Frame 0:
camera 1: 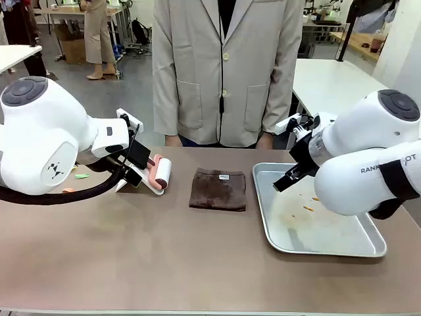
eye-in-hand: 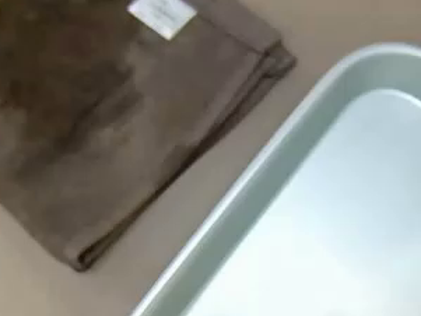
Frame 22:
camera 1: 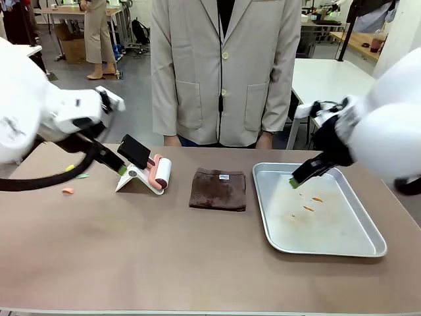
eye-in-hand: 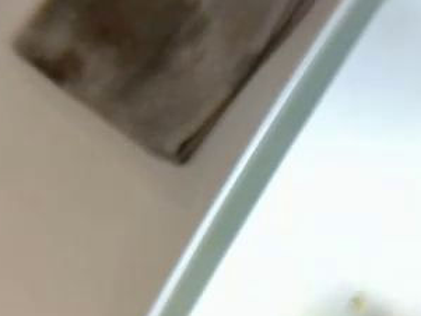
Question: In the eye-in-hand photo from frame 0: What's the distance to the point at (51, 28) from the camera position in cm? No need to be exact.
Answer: 28 centimetres.

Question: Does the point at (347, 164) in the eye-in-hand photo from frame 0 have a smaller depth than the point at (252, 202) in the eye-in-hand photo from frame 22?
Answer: Yes.

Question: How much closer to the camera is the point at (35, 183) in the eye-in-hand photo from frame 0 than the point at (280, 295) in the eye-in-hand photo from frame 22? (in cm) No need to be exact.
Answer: 4 centimetres.

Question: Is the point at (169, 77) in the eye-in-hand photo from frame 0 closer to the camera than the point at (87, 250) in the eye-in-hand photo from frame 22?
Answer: Yes.

